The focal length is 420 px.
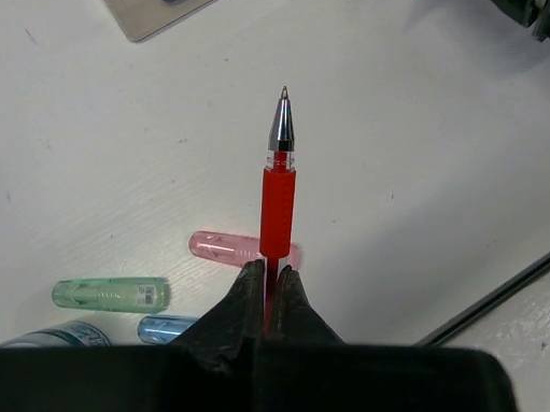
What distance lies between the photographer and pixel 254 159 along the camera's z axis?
0.347 meters

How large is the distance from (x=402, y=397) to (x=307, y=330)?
0.056 m

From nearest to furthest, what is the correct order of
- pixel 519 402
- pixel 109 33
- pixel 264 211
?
pixel 264 211
pixel 519 402
pixel 109 33

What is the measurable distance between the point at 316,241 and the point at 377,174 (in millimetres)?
75

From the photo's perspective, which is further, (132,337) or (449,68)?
(449,68)

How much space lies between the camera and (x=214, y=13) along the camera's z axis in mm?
364

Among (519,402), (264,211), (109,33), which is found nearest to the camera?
(264,211)

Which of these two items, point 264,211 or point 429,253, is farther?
point 429,253

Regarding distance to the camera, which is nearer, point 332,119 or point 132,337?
point 132,337

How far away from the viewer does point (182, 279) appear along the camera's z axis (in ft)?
1.092

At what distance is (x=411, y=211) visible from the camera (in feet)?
1.129

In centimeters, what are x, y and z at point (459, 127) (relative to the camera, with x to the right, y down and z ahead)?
(15.6, -6.6, 35.5)

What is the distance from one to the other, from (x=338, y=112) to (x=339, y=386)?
339 millimetres

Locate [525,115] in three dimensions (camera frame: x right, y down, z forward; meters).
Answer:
(0.216, -0.078, 0.357)

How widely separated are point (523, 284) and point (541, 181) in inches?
3.53

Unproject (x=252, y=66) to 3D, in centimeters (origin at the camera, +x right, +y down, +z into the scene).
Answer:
(-1.8, -11.6, 35.8)

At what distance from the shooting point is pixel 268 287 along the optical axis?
12.6cm

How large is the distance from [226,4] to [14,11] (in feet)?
0.569

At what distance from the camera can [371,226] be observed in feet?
1.122

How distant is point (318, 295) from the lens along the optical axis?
0.333m

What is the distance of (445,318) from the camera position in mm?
333

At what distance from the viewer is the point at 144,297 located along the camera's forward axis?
1.041 feet

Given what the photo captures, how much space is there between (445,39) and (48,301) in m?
0.391
